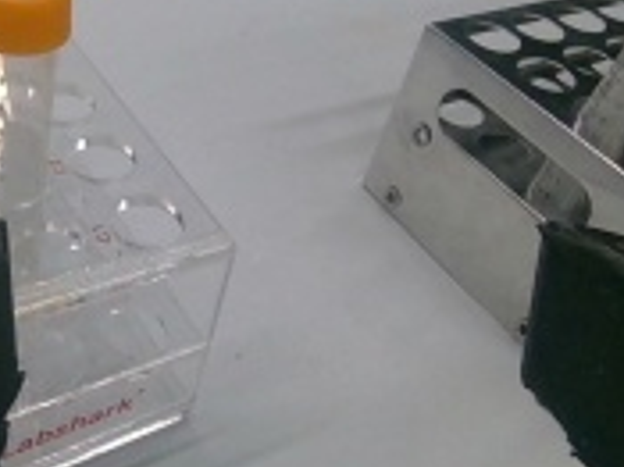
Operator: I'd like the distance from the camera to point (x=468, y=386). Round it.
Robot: 10in
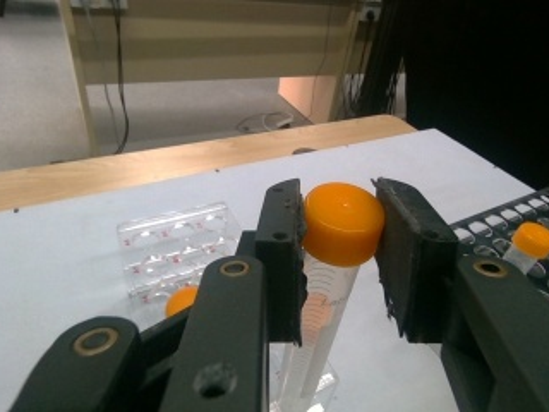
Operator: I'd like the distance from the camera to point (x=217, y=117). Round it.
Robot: 80in
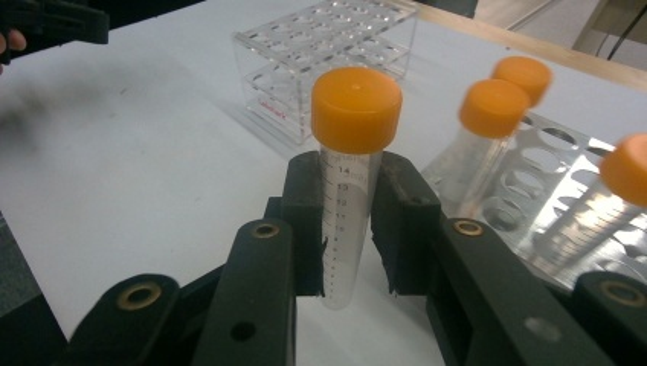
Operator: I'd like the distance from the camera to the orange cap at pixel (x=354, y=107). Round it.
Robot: 3in
